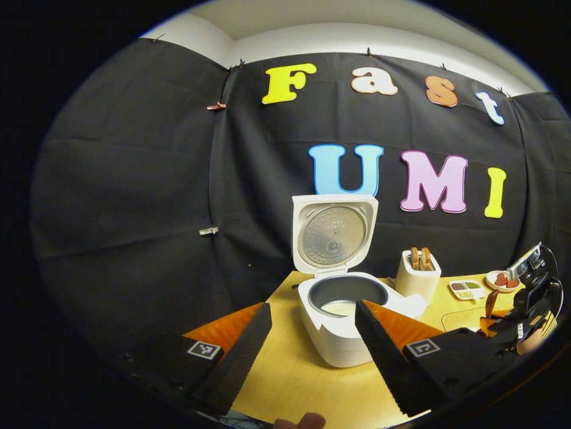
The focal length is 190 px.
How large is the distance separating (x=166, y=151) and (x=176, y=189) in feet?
0.629

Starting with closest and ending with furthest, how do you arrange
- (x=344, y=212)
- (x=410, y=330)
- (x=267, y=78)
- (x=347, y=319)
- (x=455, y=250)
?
(x=410, y=330), (x=347, y=319), (x=344, y=212), (x=455, y=250), (x=267, y=78)

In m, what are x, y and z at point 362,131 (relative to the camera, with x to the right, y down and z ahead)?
(0.333, -0.429, 0.730)

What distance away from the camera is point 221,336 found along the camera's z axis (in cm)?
8.6

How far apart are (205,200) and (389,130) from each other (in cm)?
94.3

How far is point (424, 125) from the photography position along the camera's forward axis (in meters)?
0.608

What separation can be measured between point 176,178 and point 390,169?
0.919 metres

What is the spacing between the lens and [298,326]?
0.465 metres

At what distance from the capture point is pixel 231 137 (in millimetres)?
894

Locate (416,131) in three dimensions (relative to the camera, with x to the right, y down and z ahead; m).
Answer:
(0.576, -0.439, 0.633)

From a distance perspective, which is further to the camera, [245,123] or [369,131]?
[245,123]

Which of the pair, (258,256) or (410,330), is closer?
(410,330)

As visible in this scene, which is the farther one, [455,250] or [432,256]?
[455,250]

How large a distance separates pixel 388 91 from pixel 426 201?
64.2cm

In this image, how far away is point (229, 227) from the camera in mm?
943

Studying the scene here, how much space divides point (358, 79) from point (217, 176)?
0.917 meters

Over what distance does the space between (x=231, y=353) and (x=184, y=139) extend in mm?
908

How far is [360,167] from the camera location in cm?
75.9

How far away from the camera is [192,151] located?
0.774 meters

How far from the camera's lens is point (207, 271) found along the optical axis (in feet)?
2.831

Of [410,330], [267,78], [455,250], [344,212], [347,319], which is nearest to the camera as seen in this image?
[410,330]

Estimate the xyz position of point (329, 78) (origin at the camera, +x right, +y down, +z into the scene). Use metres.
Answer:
(0.192, -0.788, 0.719)

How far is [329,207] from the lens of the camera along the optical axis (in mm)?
452
